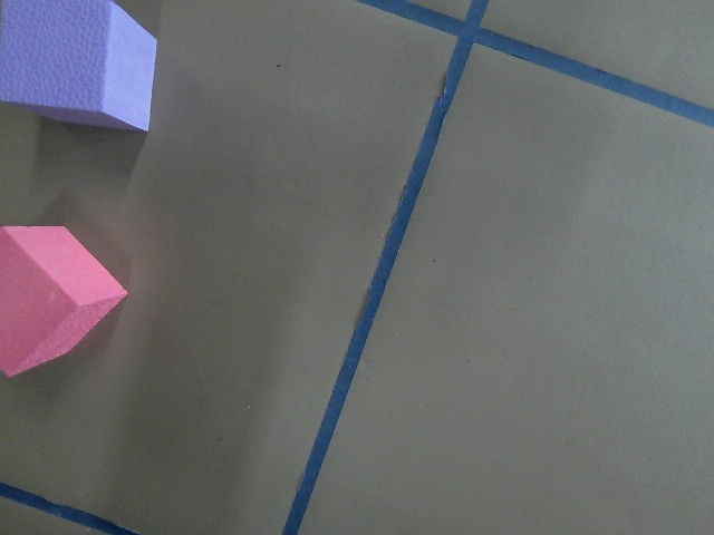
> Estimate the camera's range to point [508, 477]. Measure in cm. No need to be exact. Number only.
35
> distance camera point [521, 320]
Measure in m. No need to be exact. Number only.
0.34
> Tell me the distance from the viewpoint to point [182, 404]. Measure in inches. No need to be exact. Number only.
14
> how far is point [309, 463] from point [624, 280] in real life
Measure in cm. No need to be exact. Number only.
24
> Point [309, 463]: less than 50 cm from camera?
yep
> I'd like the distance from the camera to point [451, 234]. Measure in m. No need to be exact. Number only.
0.34
